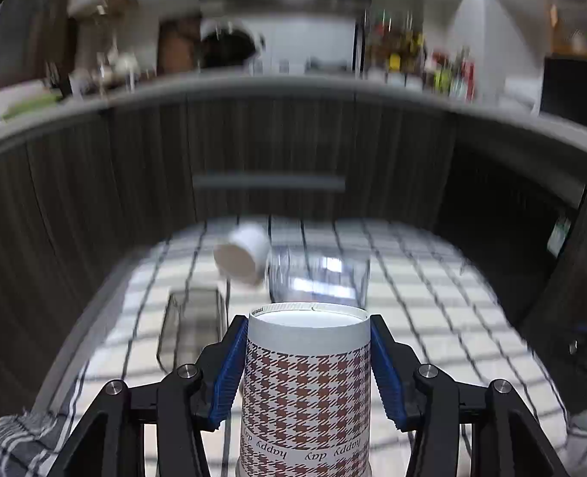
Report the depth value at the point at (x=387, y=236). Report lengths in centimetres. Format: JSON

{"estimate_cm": 49.6}

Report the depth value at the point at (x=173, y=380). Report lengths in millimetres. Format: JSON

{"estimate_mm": 70}

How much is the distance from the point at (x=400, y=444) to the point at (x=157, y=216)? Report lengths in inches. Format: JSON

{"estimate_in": 45.6}

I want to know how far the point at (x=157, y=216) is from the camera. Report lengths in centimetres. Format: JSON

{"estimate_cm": 105.0}

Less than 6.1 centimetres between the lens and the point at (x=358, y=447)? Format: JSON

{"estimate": false}

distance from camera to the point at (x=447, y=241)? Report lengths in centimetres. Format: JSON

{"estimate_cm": 89.9}

